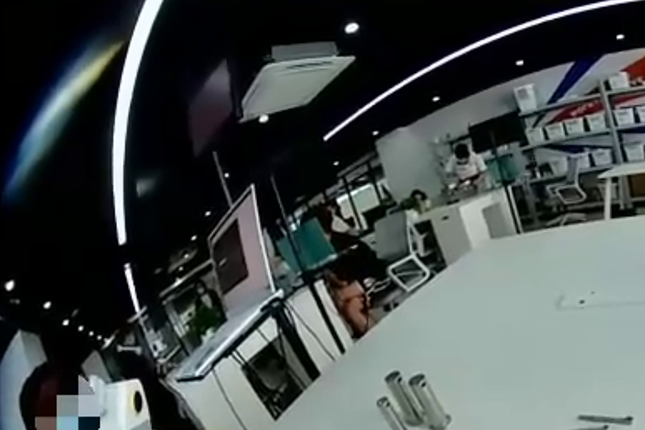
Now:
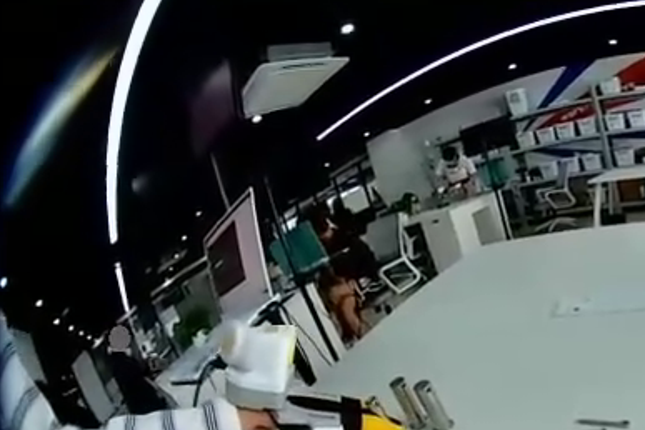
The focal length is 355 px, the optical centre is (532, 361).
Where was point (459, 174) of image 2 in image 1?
[469, 170]
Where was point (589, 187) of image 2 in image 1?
[599, 182]
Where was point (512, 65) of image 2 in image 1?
[519, 61]
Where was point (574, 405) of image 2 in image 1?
[574, 402]
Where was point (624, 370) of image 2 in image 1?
[629, 364]
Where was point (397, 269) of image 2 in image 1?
[406, 266]
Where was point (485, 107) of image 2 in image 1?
[494, 104]
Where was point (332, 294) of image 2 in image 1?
[338, 295]
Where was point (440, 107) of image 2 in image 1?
[449, 104]
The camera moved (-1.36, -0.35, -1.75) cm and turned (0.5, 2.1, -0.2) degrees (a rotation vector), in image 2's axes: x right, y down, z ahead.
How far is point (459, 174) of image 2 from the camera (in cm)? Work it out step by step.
Match in image 1: (469, 170)
Lens distortion: too large to triangulate
Depth by eye ≈ 389.6 cm
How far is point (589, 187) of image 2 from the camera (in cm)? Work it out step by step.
Match in image 1: (599, 182)
Lens distortion: too large to triangulate
Depth by eye ≈ 443.7 cm
